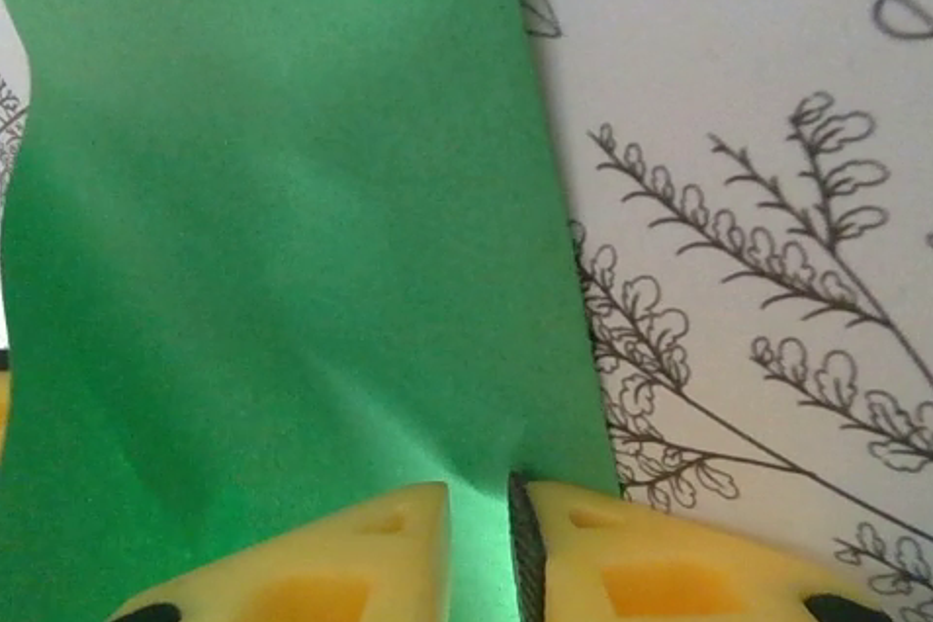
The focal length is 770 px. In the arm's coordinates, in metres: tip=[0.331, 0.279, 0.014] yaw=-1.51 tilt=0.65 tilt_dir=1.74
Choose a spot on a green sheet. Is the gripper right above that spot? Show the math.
Green sheet: pixel (294, 296)
Going straight down, the gripper lands at: (501, 501)
Offset right in the image ≈ -0.034 m
Offset up in the image ≈ 0.019 m
Image right, in the arm's axes = (cos(yaw), sin(yaw)) = (cos(-1.51), sin(-1.51)) = (0.061, -0.998)
Image up, in the arm's axes = (-sin(yaw), cos(yaw)) = (0.998, 0.061)
Move = offset right × image right + offset up × image up = -0.034 × (0.061, -0.998) + 0.019 × (0.998, 0.061) = (0.017, 0.035) m
Goal = tip + move = (0.331, 0.279) + (0.017, 0.035) = (0.348, 0.314) m
Length of the move = √(0.017² + 0.035²) = 0.039 m
Lined up (within 0.02 m)? 0.039 ≥ 0.02, so no
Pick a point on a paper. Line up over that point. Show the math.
Paper: pixel (830, 96)
Going straight down, the gripper lands at: (501, 501)
Offset right in the image ≈ 0.028 m
Offset up in the image ≈ 0.058 m
Image right, in the arm's axes = (cos(yaw), sin(yaw)) = (cos(-1.51), sin(-1.51)) = (0.061, -0.998)
Image up, in the arm's axes = (-sin(yaw), cos(yaw)) = (0.998, 0.061)
Move = offset right × image right + offset up × image up = 0.028 × (0.061, -0.998) + 0.058 × (0.998, 0.061) = (0.060, -0.024) m
Goal = tip + move = (0.331, 0.279) + (0.060, -0.024) = (0.391, 0.255) m
Length of the move = √(0.060² + (-0.024)²) = 0.065 m
Lined up to begin with (within 0.02 m)? 0.065 ≥ 0.02, so no
